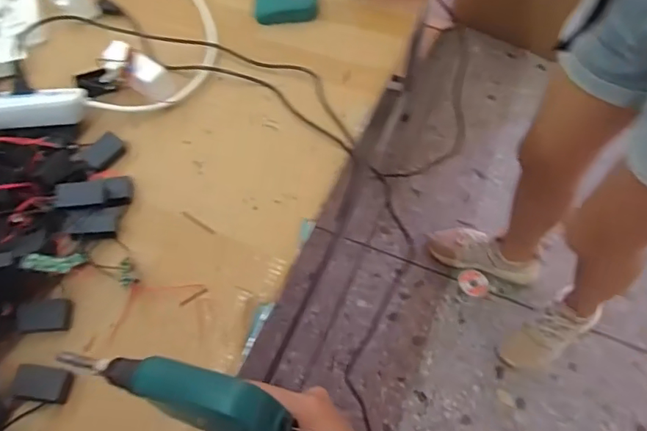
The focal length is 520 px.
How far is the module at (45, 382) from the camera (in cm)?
47.3
